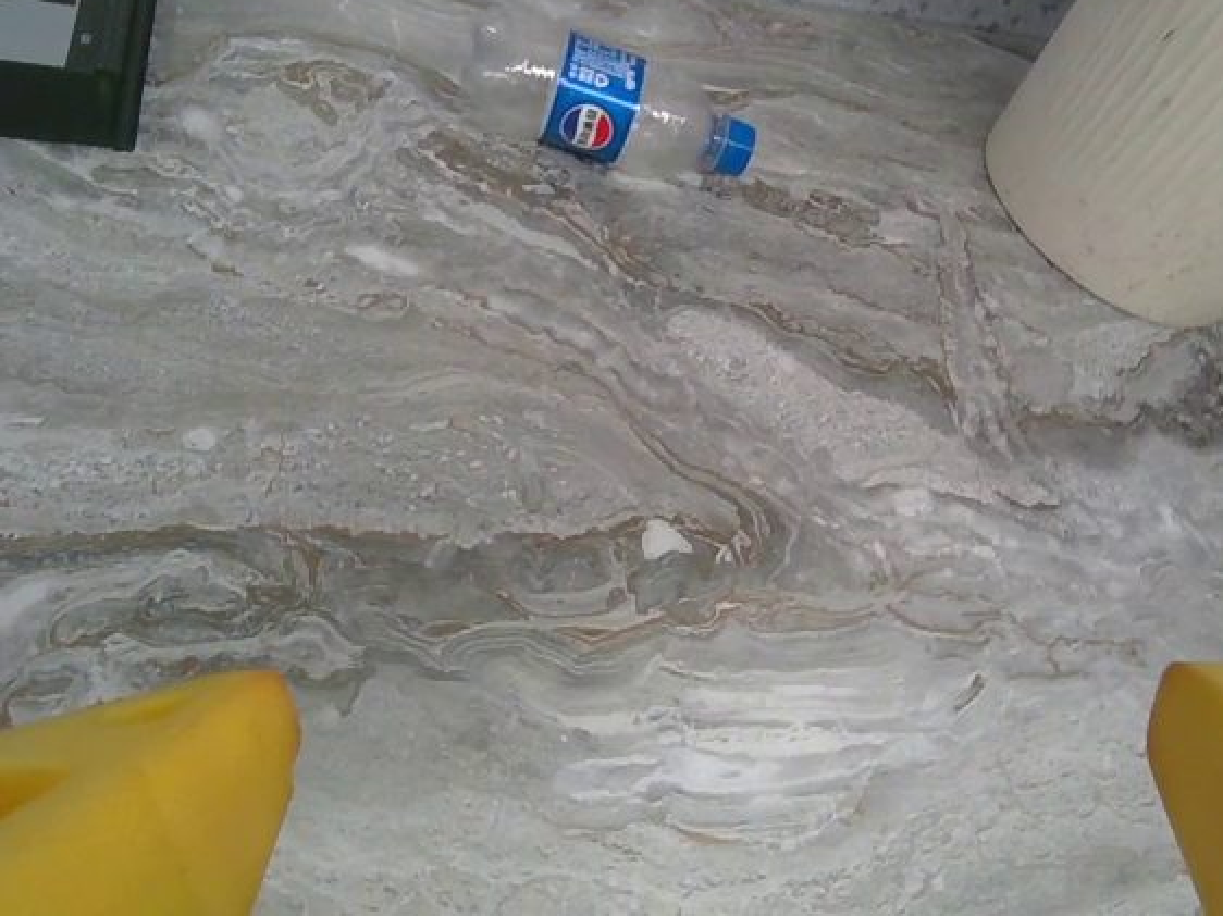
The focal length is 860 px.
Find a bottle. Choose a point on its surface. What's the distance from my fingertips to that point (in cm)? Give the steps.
Where the fingertips would meet: pixel (718, 716), depth ~ 9.3 cm
Bottle: pixel (549, 83), depth ~ 42.7 cm
Ahead = object depth - fingertip depth = 42.7 - 9.3 = 33.4 cm
Right of the fingertips ~ -8.0 cm
Down from the fingertips ~ -19.1 cm
Straight-line distance = sqrt(ahead**2 + right**2 + down**2) = sqrt(33.4**2 + (-8.0)**2 + (-19.1)**2) = 39.3 cm
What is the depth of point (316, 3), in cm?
46.8
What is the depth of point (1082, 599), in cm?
41.9
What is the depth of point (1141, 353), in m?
0.559
